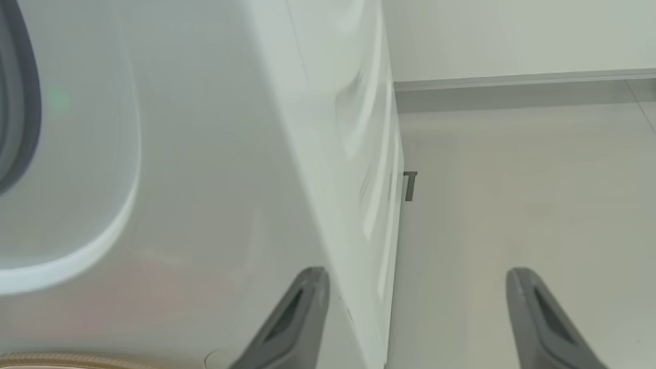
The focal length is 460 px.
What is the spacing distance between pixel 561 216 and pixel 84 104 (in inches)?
22.09

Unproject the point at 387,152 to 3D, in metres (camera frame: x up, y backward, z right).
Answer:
(0.037, -0.542, 0.070)

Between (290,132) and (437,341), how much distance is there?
0.343m

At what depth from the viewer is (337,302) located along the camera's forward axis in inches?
12.69

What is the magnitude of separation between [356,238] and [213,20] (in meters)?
0.197

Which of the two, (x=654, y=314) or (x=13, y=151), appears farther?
(x=654, y=314)

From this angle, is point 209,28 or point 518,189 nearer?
point 209,28

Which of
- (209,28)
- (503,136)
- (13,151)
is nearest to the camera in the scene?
(209,28)

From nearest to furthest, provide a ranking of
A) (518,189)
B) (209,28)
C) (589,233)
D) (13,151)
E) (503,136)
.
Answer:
(209,28)
(13,151)
(589,233)
(518,189)
(503,136)

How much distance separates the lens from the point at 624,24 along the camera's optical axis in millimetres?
690

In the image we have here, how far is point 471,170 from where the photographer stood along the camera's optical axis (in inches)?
28.13

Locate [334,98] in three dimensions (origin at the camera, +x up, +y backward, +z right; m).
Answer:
(0.057, -0.322, 0.005)

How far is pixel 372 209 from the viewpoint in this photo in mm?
438

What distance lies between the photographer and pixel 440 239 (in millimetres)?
606

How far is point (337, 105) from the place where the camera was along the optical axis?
331 millimetres

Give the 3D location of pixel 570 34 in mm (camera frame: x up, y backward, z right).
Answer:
(246, -721, 392)

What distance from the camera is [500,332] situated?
47.2 cm

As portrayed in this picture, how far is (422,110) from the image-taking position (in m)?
0.883

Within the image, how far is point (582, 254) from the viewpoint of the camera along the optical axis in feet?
1.748

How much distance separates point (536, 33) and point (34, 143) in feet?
2.329

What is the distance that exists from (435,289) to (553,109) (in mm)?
470

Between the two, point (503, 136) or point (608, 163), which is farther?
point (503, 136)

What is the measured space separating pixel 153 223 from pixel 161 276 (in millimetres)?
53
